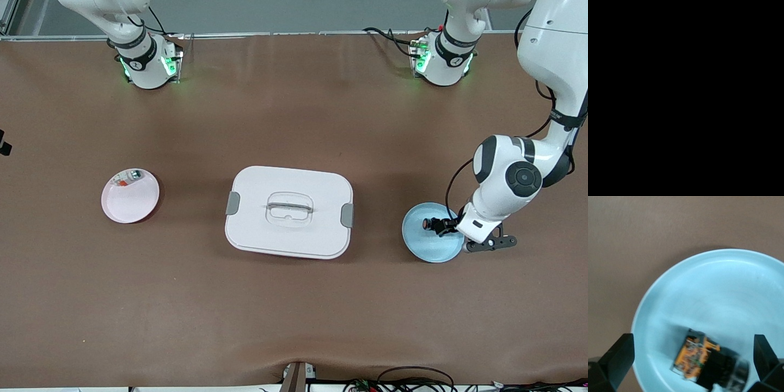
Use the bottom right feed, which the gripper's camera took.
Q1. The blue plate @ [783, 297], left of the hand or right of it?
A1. Right

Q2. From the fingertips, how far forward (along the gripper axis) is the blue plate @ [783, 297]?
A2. About 4 cm

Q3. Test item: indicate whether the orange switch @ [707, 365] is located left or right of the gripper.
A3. Right

